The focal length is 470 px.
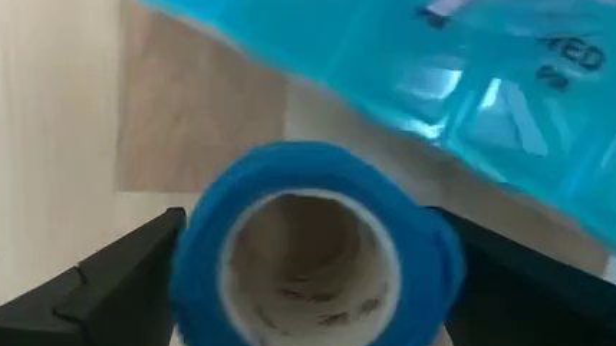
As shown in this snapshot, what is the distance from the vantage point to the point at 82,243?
0.413 feet

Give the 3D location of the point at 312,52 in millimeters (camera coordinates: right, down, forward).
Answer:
(1, -25, 94)

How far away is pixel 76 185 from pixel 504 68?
0.110 m

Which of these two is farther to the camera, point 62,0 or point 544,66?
point 62,0

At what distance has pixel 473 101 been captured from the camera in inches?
3.77

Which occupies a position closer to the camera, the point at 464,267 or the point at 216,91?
the point at 464,267

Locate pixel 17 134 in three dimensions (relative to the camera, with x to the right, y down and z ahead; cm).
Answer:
(-8.2, -1.1, 12.3)

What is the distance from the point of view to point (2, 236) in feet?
0.409

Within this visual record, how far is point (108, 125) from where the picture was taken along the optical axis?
0.407 ft

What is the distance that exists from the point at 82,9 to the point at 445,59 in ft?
0.318

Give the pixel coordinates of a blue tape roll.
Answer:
(300, 264)

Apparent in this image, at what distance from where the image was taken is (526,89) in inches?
3.78

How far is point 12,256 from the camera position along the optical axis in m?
0.125

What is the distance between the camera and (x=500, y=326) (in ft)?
0.266

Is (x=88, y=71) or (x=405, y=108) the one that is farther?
(x=88, y=71)

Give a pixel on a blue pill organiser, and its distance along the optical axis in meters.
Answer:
(474, 55), 0.095 meters

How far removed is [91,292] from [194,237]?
0.019 meters

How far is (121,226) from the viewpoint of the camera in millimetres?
126

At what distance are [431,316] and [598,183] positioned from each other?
0.152ft
